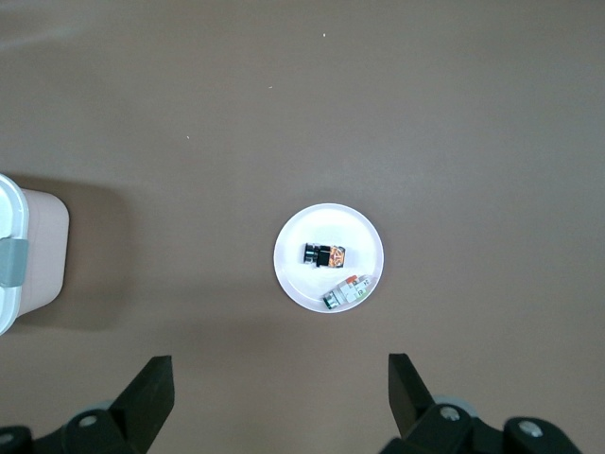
Input: quick q: the surface at (310,372) under 300 mm from the cam? (yes/no)
Output: No
Input: How far off is the surface at (148,414) from whoever took this picture? Reply in plain English.
Output: 126 mm or so.
Input: At what distance from the camera does the surface at (250,245) appear? Reply in plain English.
Output: 637 mm.
Input: Looking at this photo, what's the depth of the surface at (60,160)? Reply in plain English.
Output: Its depth is about 641 mm.
Input: I'd like to know how much farther the surface at (571,314) is than the surface at (30,230) from where the camera is. Reply in plain English.
Output: The surface at (571,314) is farther by 107 mm.
